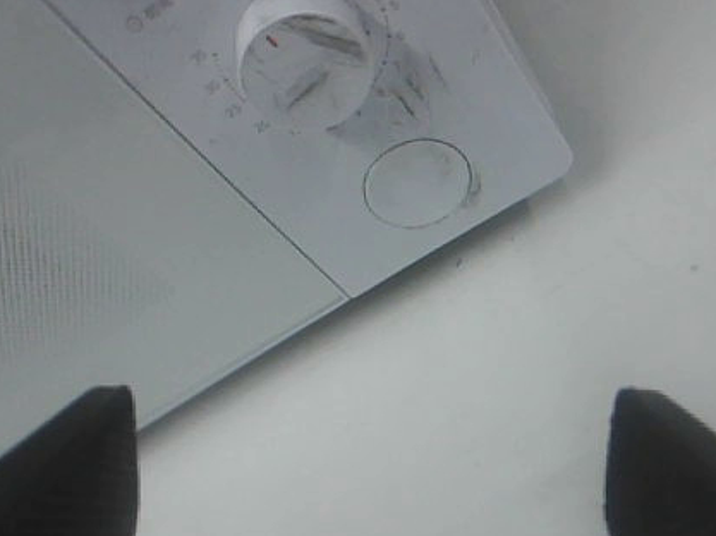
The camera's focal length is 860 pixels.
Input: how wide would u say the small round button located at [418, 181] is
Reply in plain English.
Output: roughly 35 millimeters
